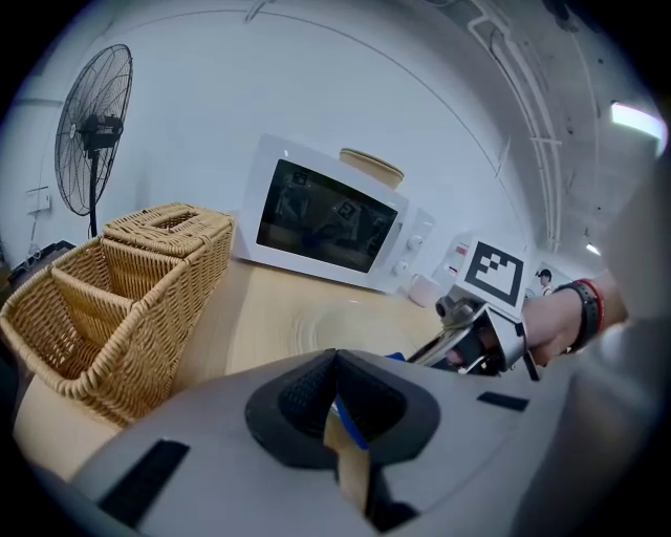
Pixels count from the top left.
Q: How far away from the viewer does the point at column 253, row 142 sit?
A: The camera sees the point at column 253, row 142 at a depth of 714 mm.
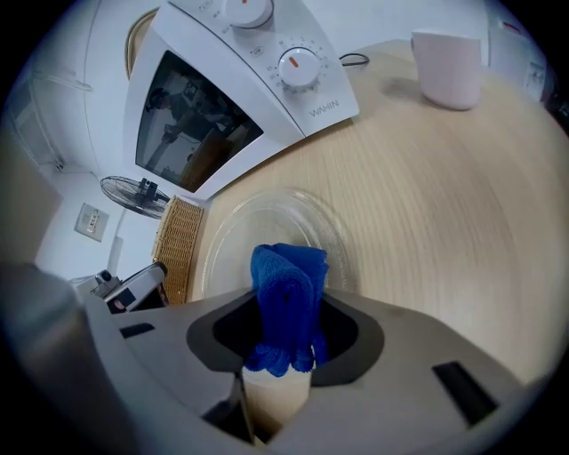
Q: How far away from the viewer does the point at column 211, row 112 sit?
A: The camera sees the point at column 211, row 112 at a depth of 136 mm.
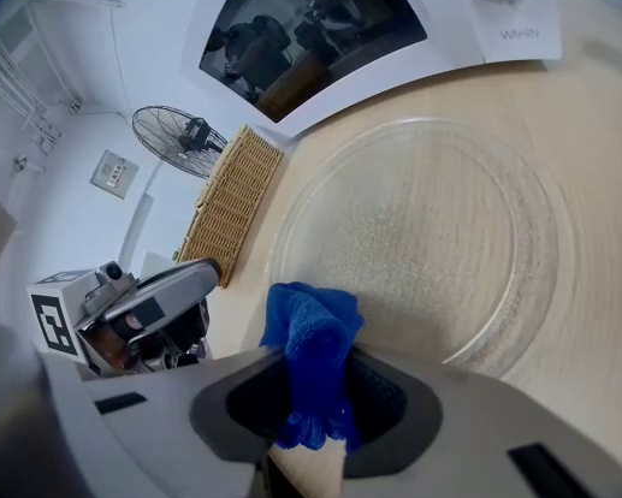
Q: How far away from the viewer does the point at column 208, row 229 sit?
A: The camera sees the point at column 208, row 229 at a depth of 289 mm.
